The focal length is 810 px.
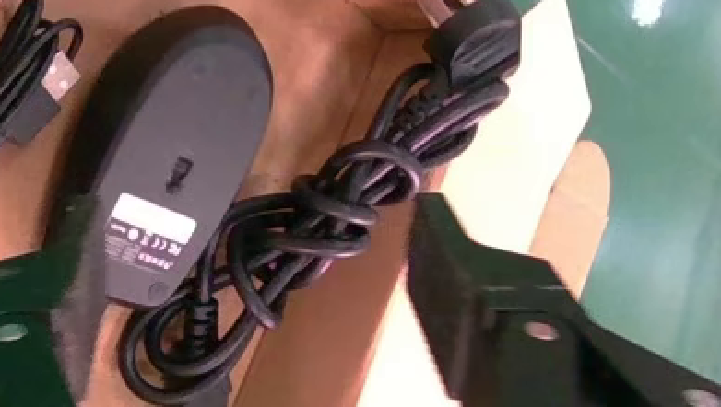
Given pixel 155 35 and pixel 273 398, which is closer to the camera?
pixel 155 35

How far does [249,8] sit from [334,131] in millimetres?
67

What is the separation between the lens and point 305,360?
1.052ft

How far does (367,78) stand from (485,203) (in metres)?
0.102

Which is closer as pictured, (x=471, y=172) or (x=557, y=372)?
(x=557, y=372)

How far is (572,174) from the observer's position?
19.13 inches

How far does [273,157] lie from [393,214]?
53 mm

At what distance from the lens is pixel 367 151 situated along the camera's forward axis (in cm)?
28.4

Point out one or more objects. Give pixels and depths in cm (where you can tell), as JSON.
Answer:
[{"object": "mouse", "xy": [172, 155], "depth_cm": 26.2}, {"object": "power cord", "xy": [292, 231]}]

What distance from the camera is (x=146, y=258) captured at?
26.7 centimetres

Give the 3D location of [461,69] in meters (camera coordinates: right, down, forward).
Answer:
(0.034, -0.048, 0.297)

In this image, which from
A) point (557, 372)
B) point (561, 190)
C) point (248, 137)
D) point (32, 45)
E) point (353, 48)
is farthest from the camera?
point (561, 190)

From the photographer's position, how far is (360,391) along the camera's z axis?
0.308 metres

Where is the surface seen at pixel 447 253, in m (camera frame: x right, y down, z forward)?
(0.015, 0.009, 0.147)

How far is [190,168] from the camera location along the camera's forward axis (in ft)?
0.881

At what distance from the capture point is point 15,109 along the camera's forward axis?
0.231 m

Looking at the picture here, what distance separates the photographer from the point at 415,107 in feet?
0.993

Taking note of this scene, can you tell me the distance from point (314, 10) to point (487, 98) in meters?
0.081
